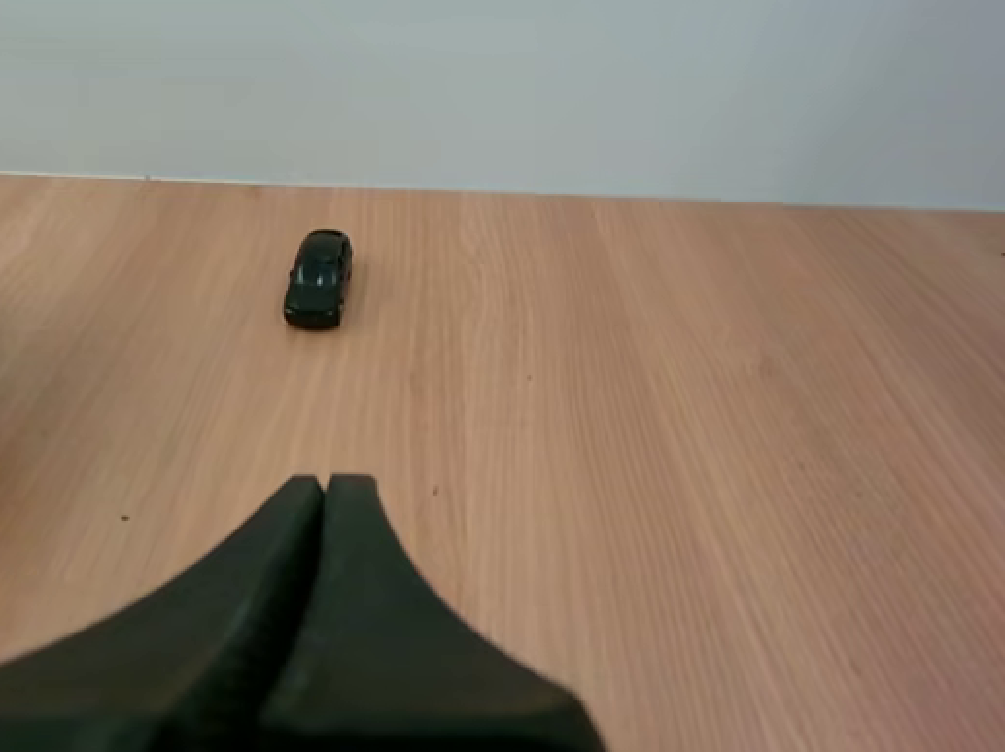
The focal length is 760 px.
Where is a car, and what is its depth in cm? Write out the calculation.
Location: (321, 271)
Endpoints: (290, 273), (347, 285)
Size in pixels = √((347 − 290)² + (285 − 273)²) = 58 px
Real size ≈ 2.9 cm
Distance from the camera = focal length × real size / size in pixels = 760 × 2.9 / 58 = 38.0 cm
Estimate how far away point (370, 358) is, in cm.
34.7
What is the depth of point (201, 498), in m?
0.278
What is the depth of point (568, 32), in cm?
42.6
